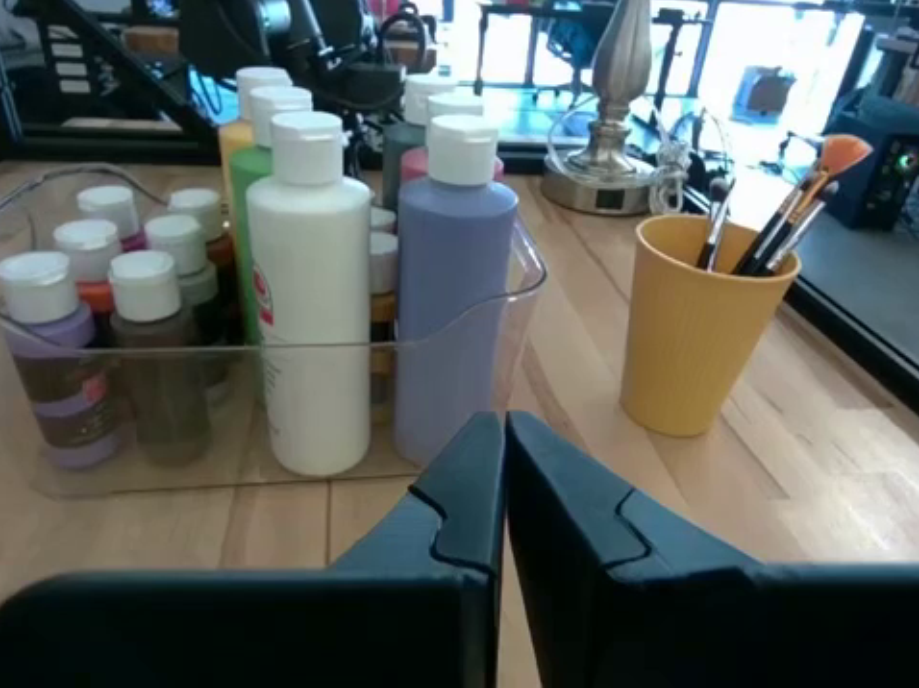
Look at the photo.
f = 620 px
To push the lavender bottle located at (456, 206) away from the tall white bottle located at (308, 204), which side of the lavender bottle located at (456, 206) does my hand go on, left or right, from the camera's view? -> left
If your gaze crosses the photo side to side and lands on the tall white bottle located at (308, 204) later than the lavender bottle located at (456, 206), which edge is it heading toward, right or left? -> left
